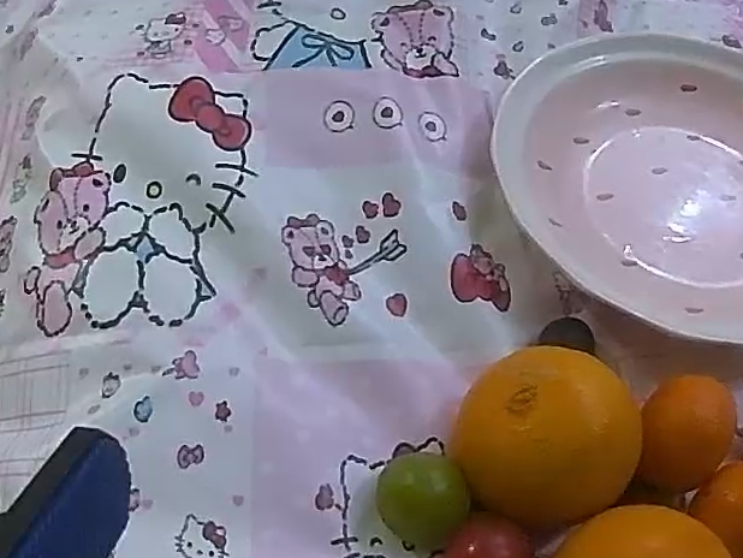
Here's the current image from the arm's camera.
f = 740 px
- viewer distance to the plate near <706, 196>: 13.8 in
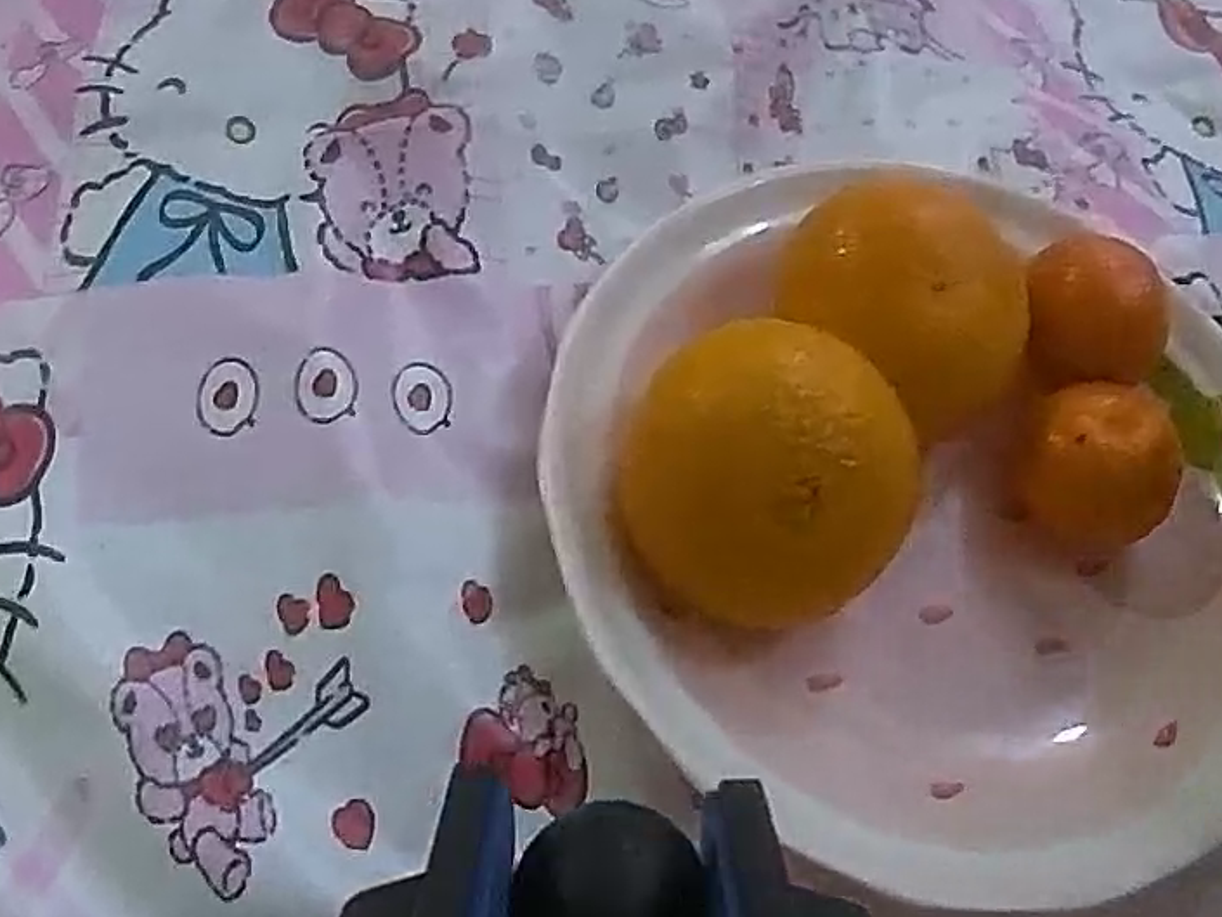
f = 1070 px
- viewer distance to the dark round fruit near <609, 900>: 4.3 in
